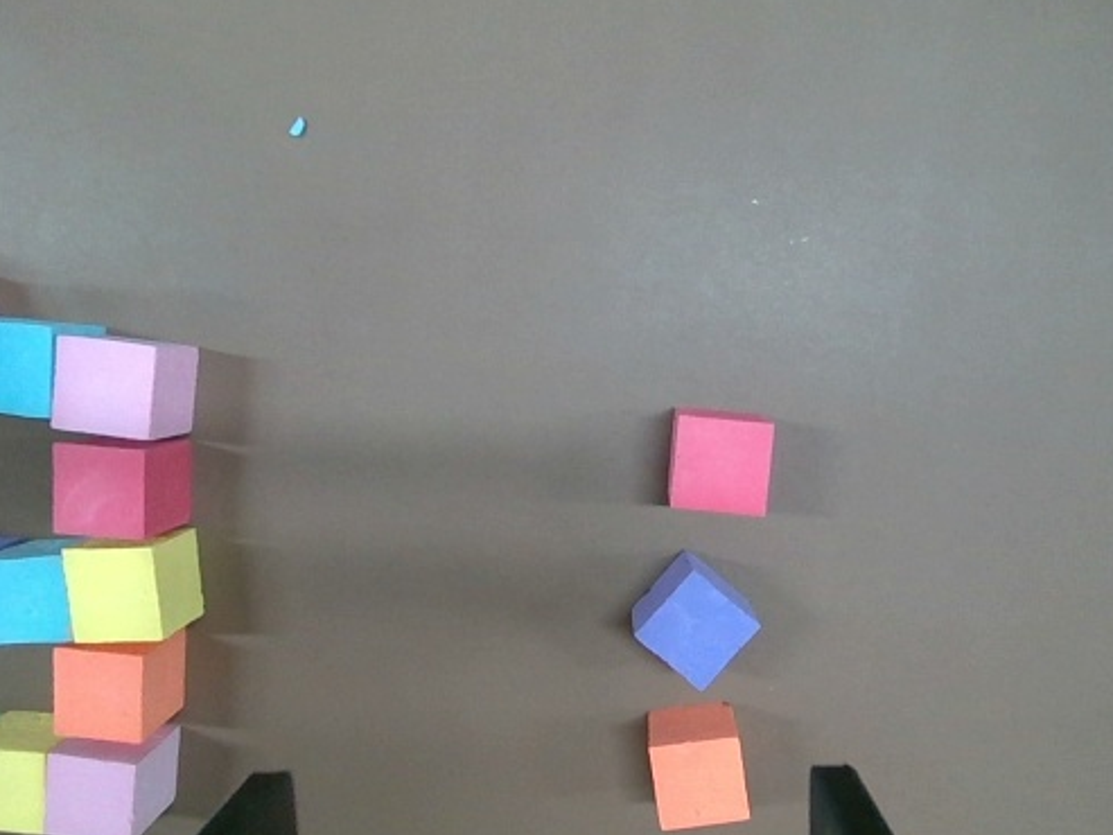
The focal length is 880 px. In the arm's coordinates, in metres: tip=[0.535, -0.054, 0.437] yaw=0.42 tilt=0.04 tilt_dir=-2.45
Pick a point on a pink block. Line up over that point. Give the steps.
Pink block: pixel (721, 470)
Going straight down, the gripper lands at: (616, 467)
Error right in the image ≈ 0.066 m
Error up in the image ≈ 0.006 m
Image right, in the arm's axes = (cos(yaw), sin(yaw)) = (cos(0.42), sin(0.42)) = (0.913, 0.408)
Image up, in the arm's axes = (-sin(yaw), cos(yaw)) = (-0.408, 0.913)
Move = error right · image right + error up · image up = 0.066 · (0.913, 0.408) + 0.006 · (-0.408, 0.913) = (0.058, 0.032) m
Target = tip + move = (0.535, -0.054) + (0.058, 0.032) = (0.593, -0.022) m
Distance to move = √(0.058² + 0.032²) = 0.066 m
Lined up already (within 0.02 m)? 0.066 ≥ 0.02, so no
